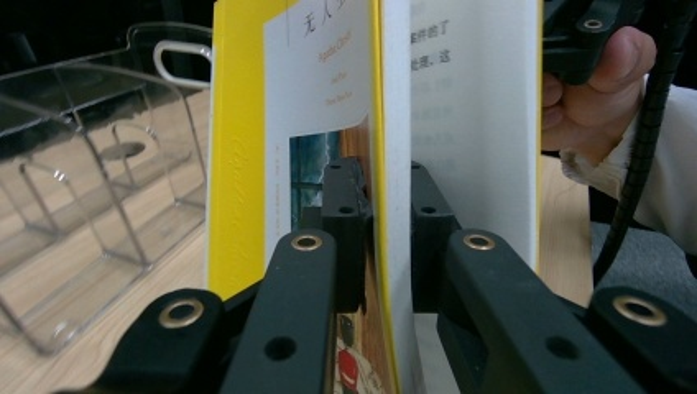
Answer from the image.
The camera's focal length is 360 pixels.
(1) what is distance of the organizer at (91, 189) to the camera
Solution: That's 12.9 in.
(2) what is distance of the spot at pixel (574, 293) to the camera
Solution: That's 10.5 in.
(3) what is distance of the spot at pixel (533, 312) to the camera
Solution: That's 2.1 in.
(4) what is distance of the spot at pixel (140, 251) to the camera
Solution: That's 10.9 in.
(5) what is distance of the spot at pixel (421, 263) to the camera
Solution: That's 3.2 in.
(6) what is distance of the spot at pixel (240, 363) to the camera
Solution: That's 1.8 in.
